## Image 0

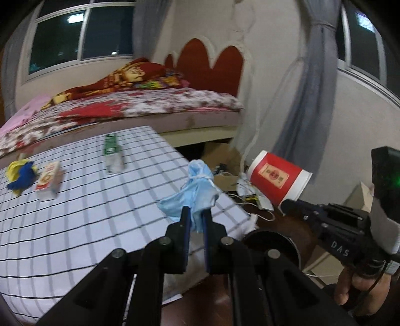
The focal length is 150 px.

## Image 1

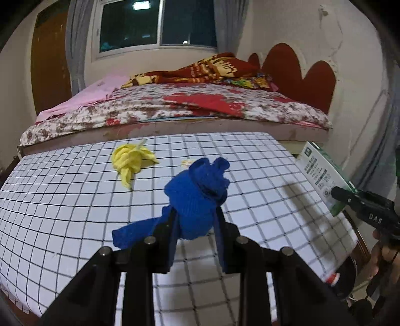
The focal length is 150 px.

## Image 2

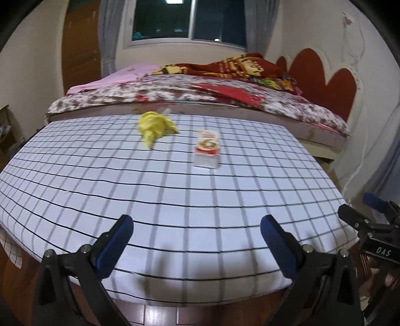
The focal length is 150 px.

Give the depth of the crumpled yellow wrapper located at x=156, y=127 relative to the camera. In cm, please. approximately 36.7 centimetres
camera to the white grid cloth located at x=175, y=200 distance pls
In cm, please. approximately 24.2 centimetres
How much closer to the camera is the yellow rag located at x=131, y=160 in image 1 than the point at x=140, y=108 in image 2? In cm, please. 24.8 centimetres
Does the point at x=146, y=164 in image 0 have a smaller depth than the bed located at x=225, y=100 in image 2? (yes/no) yes
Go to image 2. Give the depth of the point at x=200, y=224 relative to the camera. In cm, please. approximately 21.2 centimetres
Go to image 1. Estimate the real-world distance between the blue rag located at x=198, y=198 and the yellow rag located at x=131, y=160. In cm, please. approximately 26.0 centimetres
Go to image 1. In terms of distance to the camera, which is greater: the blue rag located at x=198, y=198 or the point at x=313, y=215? the point at x=313, y=215
